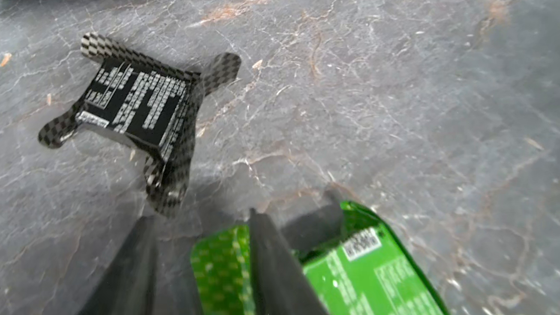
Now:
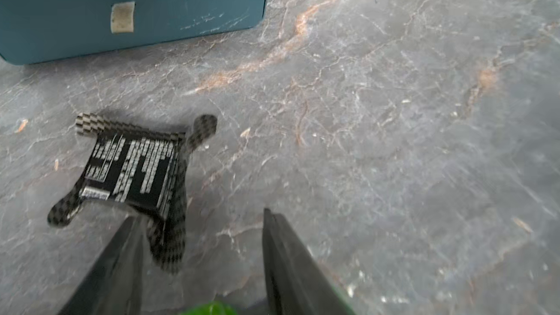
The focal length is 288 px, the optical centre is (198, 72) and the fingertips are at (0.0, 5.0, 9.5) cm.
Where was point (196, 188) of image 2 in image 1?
[208, 118]
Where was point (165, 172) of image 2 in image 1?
[173, 112]
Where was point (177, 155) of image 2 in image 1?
[188, 96]
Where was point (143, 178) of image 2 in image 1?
[147, 113]
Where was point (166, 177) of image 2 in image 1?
[173, 117]
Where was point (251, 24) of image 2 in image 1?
out of view
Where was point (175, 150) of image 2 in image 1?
[186, 90]
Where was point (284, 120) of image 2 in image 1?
[297, 52]
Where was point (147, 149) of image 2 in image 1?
[156, 84]
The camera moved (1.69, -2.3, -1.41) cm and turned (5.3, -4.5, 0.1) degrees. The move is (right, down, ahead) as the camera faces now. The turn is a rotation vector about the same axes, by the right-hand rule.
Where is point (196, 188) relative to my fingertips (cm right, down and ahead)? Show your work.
Same point in image 1: (208, 118)
Lens distortion: small, but non-square pixels can throw off triangulation
Depth by eye ~ 15.2 cm
Right of the camera ~ -0.1 cm
Down from the camera ~ 5.7 cm
Offset = (right, down, depth) - fingertips = (-0.1, 5.7, 15.2) - (0.0, 5.0, 9.5) = (-0.1, 0.7, 5.7) cm
If I closed now, would that point be between the fingertips? no
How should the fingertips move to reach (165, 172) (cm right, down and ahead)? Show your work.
Same point in image 1: (173, 112)
Lens distortion: small, but non-square pixels can throw off triangulation
Depth by eye ~ 14.4 cm
Right of the camera ~ -1.6 cm
Down from the camera ~ 4.7 cm
Offset = (right, down, depth) - fingertips = (-1.6, 4.7, 14.4) - (0.0, 5.0, 9.5) = (-1.6, -0.3, 4.9) cm
If I closed now, would that point be between the fingertips? no
